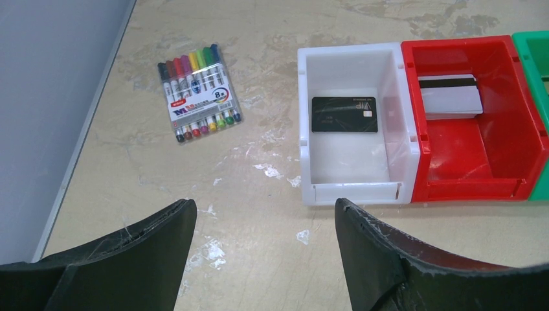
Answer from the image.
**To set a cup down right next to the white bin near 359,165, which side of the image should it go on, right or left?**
right

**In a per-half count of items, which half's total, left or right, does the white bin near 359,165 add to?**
right

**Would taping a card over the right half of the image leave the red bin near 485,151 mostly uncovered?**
no

